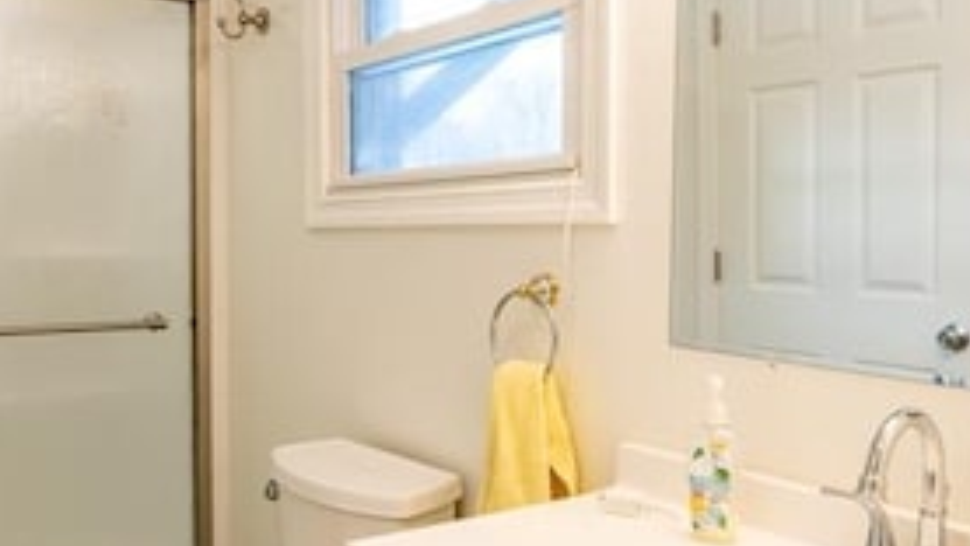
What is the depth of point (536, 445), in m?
1.402
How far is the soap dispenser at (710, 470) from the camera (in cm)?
114.0
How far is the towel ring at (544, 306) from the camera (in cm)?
147.3
